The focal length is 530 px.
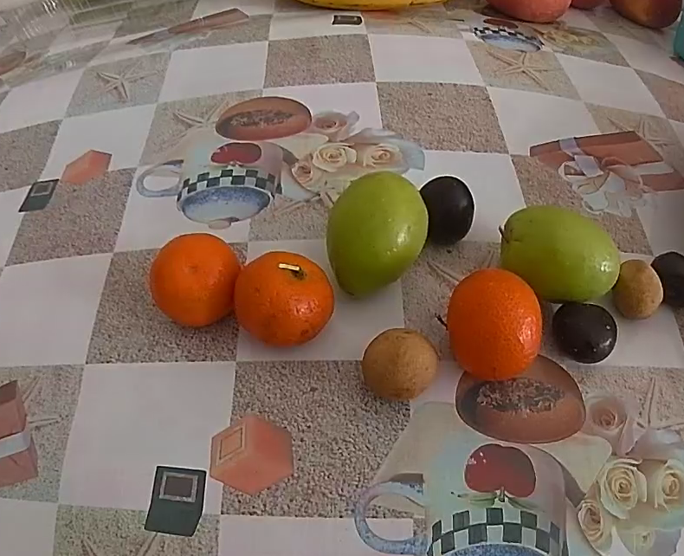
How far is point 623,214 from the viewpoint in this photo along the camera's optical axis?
25.1 cm

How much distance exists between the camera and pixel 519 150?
10.80 inches

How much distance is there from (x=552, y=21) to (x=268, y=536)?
16.50 inches

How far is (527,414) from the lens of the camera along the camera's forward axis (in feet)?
0.616

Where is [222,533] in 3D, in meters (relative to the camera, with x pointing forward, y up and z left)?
(0.160, -0.085, 0.039)

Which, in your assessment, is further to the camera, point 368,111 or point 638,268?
point 368,111

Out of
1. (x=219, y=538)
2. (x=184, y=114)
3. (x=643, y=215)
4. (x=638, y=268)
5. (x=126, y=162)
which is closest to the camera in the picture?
(x=219, y=538)

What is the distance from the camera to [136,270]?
232mm

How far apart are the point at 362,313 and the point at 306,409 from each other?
0.153 ft

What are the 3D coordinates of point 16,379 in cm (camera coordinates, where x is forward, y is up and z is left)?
(19.9, -3.9, 14.2)

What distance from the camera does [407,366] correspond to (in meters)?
0.176

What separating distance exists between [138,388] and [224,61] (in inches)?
9.26

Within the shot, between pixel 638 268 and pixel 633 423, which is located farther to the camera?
pixel 638 268

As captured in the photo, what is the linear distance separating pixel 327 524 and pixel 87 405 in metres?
0.107

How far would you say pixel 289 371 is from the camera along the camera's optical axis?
19.9cm

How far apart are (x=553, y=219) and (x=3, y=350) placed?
0.245m

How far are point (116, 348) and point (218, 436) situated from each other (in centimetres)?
6.3

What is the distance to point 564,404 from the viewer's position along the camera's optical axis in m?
0.190

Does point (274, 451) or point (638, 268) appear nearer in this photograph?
point (274, 451)

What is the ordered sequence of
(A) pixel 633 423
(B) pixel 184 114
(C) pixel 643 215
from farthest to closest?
(B) pixel 184 114 → (C) pixel 643 215 → (A) pixel 633 423

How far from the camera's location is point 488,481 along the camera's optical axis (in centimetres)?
17.1

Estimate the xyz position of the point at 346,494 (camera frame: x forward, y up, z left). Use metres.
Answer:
(0.169, -0.072, -0.003)

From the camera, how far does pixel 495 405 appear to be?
0.624 feet
